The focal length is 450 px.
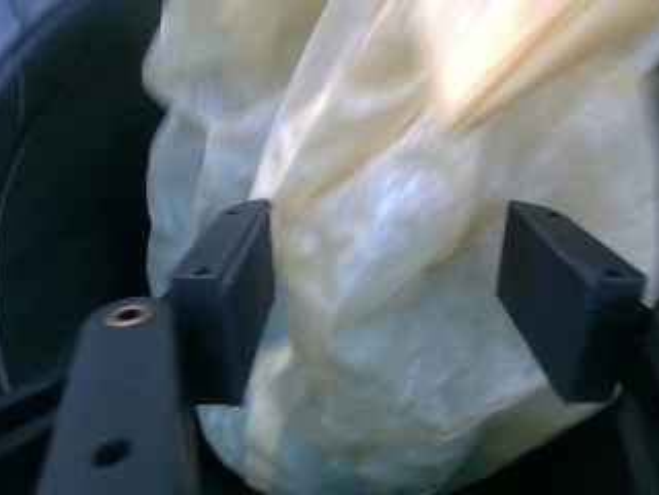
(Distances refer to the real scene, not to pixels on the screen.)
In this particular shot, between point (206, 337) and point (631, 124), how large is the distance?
15.0 cm

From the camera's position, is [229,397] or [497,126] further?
[497,126]

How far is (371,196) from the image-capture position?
0.427ft

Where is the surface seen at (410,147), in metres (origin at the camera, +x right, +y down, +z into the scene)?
(0.024, -0.029, 0.128)

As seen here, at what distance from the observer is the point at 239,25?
7.68 inches

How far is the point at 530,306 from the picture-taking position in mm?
95

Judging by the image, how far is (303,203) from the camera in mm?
140

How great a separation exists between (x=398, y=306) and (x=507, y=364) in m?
0.045

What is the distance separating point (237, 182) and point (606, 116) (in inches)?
5.53

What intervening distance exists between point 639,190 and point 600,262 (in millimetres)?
97

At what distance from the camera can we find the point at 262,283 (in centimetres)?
10.4

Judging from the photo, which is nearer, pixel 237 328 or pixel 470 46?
pixel 237 328

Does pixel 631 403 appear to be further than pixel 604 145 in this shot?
No

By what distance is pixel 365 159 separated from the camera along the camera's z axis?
13.6 cm

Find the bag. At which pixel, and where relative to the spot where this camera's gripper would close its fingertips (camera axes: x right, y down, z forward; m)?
(400, 207), offset (0.008, -0.007, 0.019)

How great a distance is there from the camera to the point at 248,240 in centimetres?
9.6

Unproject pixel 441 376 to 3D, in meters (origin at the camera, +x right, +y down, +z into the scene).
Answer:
(0.039, 0.045, 0.152)

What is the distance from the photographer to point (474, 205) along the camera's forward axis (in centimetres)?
13.7
